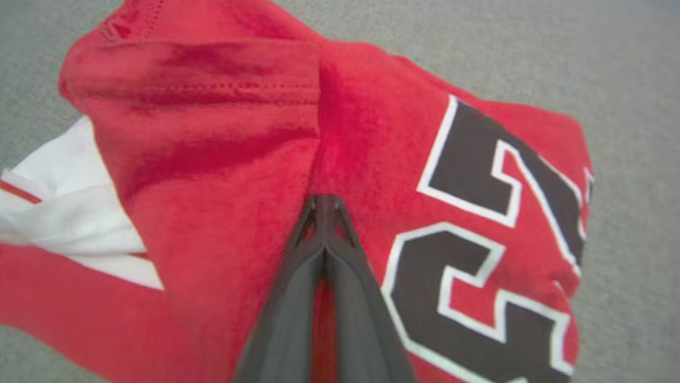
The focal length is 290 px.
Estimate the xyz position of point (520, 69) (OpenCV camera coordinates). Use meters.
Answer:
(0.102, -0.069, 0.165)

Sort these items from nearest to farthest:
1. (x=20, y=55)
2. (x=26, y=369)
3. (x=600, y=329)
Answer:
(x=26, y=369), (x=600, y=329), (x=20, y=55)

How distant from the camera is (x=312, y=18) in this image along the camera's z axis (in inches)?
6.53

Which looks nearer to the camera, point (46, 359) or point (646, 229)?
point (46, 359)

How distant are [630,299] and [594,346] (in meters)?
0.028

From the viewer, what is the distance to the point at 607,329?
0.375ft

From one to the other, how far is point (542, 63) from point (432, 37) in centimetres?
6.5

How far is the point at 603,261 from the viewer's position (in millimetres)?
125

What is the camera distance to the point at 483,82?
0.158 m

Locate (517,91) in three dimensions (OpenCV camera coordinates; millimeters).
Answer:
(96, -54, 158)

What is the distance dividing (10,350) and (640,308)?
25.0 cm

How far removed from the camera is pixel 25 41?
143mm

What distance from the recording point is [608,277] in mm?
122

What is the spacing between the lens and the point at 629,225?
0.134 metres

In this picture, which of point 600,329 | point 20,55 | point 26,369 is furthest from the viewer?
point 20,55

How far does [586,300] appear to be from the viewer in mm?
118

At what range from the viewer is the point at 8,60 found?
13.8 cm

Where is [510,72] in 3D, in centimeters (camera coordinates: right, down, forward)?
(9.5, -6.7, 16.3)

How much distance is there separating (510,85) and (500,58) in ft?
0.067

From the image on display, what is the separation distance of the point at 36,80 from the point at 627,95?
0.327m

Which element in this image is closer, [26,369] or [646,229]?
[26,369]

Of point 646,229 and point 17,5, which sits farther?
point 17,5

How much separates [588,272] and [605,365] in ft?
0.116
